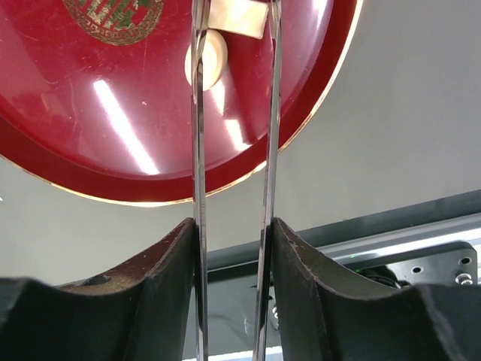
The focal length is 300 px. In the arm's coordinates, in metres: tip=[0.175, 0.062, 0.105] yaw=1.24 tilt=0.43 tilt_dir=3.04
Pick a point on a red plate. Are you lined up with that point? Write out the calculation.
Red plate: pixel (95, 89)
Where the gripper would land: (245, 162)
Offset right in the picture ≈ -0.115 m
Offset up in the picture ≈ 0.047 m
Picture right, in the arm's axes = (cos(yaw), sin(yaw)) = (cos(1.24), sin(1.24)) = (0.325, 0.946)
Picture up, in the arm's axes = (-sin(yaw), cos(yaw)) = (-0.946, 0.325)
Move = offset right × picture right + offset up × picture up = -0.115 × (0.325, 0.946) + 0.047 × (-0.946, 0.325) = (-0.082, -0.094) m
Target = tip + move = (0.175, 0.062) + (-0.082, -0.094) = (0.093, -0.032) m
Length of the move = √((-0.082)² + (-0.094)²) = 0.125 m
Lined up (within 0.02 m)? 0.125 ≥ 0.02, so no
